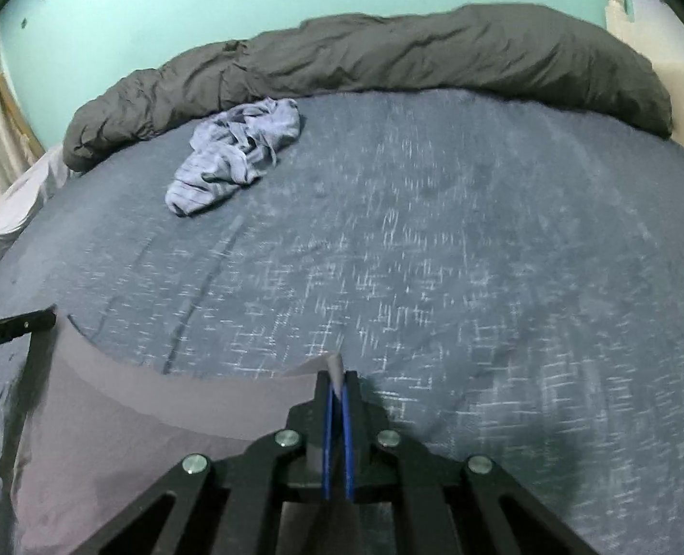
> Say which is nearer to the lens: point <399, 447> or point <118, 333>.
[1] point <399, 447> [2] point <118, 333>
1
> Which is the more faraway one, point <451, 428> or point <347, 175>?
[1] point <451, 428> [2] point <347, 175>
2
> Compute the depth of point <424, 537> in camera coordinates.
[1] 0.041 m [2] 0.094 m [3] 0.062 m [4] 0.027 m
1
